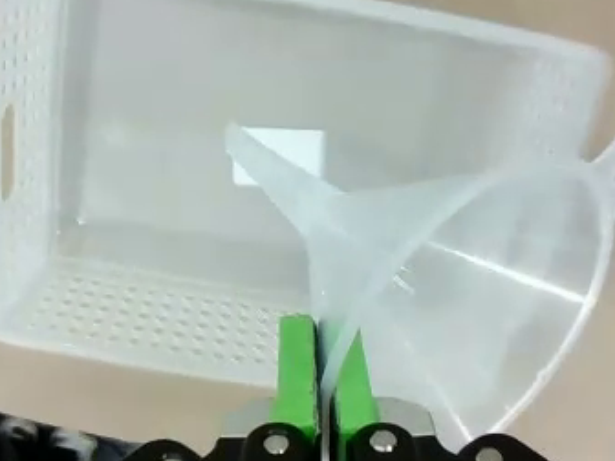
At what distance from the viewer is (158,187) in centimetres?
38.5

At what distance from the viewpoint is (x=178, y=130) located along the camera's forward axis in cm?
36.9

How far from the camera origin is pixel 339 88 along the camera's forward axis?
358 millimetres

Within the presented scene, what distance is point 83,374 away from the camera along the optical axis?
450mm

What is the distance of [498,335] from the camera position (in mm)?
180

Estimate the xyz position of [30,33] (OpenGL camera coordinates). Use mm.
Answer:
(-143, 100, -309)

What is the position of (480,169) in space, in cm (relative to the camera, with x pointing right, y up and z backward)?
(10.2, 3.5, -38.0)

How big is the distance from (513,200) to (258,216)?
0.789 feet

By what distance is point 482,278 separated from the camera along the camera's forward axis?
0.181 meters

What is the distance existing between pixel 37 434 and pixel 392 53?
1.507 meters

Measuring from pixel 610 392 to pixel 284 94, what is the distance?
1.106 feet

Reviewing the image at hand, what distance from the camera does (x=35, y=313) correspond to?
362 millimetres

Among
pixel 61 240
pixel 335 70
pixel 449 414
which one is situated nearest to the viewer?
pixel 449 414

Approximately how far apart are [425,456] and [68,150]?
0.326 metres

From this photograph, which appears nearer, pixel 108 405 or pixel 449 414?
pixel 449 414

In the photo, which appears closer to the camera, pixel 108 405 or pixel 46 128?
pixel 46 128

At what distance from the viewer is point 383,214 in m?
0.153

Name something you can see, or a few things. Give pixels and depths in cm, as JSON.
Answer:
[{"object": "funnel", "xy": [500, 268], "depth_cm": 17.9}]
